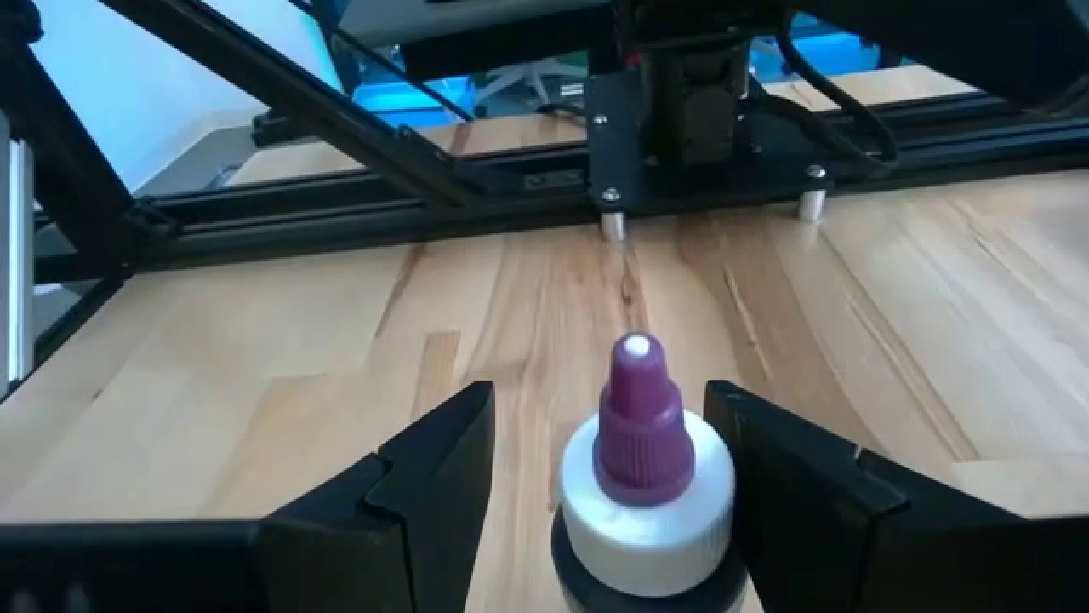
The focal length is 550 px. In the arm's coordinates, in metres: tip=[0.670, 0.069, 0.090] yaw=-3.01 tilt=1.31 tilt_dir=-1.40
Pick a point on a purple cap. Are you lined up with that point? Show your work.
Purple cap: pixel (644, 457)
Spot straight below the gripper: (636, 607)
Error right in the image ≈ 0.006 m
Error up in the image ≈ -0.024 m, ignoring height (the point only appears above the landing spot because of the viewpoint)
Image right, in the arm's axes = (cos(yaw), sin(yaw)) = (cos(-3.01), sin(-3.01)) = (-0.991, -0.131)
Image up, in the arm's axes = (-sin(yaw), cos(yaw)) = (0.131, -0.991)
Move = error right × image right + error up × image up = 0.006 × (-0.991, -0.131) + (-0.024) × (0.131, -0.991) = (-0.009, 0.023) m
Goal = tip + move = (0.670, 0.069) + (-0.009, 0.023) = (0.661, 0.092) m
Distance to move = √((-0.009)² + 0.023²) = 0.025 m
Lined up (within 0.02 m)? 0.025 ≥ 0.02, so no
